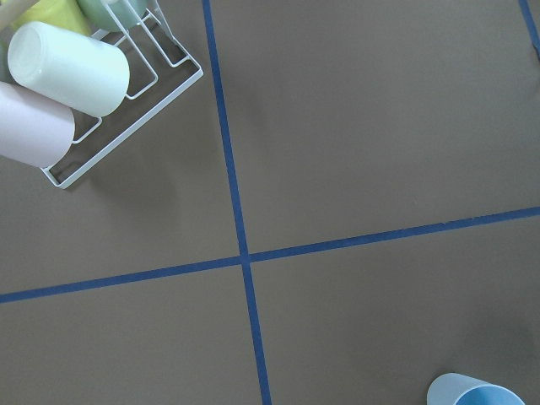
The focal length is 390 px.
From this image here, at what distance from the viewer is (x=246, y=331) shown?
443 millimetres

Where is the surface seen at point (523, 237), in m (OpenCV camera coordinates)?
(0.289, 0.037, 0.448)

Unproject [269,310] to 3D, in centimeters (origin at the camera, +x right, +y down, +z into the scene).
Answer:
(-0.1, 12.0, 44.6)

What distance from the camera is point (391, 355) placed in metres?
0.433

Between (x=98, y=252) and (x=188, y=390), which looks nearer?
(x=188, y=390)

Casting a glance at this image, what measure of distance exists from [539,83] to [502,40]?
0.232 feet

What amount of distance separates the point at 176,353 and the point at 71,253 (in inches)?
6.76

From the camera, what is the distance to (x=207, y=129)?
1.583ft

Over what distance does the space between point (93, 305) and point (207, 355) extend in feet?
0.475

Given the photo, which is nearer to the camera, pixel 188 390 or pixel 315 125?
pixel 188 390

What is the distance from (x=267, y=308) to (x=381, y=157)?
223 mm

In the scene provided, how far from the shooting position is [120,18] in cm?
40.2

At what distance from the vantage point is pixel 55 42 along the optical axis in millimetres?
341

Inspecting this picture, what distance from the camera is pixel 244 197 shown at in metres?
0.467

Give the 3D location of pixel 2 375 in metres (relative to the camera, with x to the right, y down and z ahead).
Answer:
(-0.307, 0.195, 0.445)

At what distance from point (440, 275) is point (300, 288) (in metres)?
0.158

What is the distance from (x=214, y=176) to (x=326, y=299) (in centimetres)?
19.4

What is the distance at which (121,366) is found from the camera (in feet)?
1.450

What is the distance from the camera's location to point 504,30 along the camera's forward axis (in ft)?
1.604

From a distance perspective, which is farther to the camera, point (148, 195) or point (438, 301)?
point (148, 195)

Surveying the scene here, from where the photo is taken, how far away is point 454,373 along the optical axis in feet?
1.392
